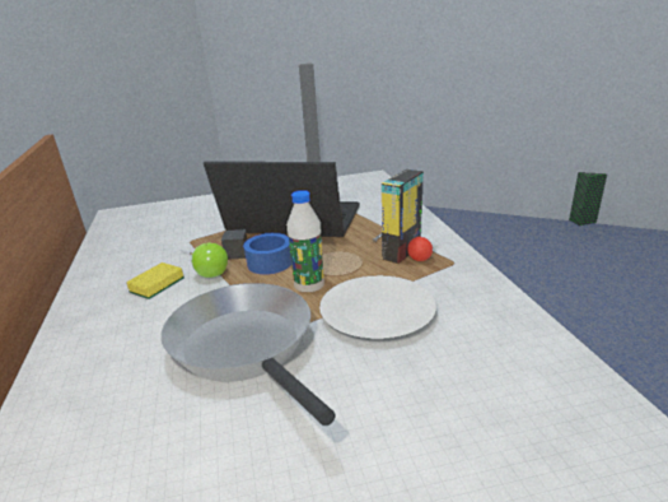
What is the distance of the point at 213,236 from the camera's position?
1210mm

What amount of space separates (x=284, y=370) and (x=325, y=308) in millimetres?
213

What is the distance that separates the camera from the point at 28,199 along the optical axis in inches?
42.70

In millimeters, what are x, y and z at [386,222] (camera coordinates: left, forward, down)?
(-103, 999, -56)

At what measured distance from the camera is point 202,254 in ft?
3.219

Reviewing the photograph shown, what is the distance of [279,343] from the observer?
794mm

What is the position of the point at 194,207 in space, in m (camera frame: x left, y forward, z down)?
(0.399, 1.407, -0.124)

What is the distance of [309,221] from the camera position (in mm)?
890

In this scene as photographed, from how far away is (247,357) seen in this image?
766mm

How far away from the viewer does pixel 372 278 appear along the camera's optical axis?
0.941m

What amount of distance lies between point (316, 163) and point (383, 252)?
9.11 inches

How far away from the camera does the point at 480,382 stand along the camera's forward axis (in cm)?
69.3

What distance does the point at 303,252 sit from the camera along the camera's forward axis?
907 mm

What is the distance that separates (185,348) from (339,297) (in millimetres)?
283

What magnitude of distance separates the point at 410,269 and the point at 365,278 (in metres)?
0.110

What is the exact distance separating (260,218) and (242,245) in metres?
0.118

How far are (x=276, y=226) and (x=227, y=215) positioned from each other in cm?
12.4

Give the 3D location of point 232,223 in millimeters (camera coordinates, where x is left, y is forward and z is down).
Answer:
(248, 1201, -66)
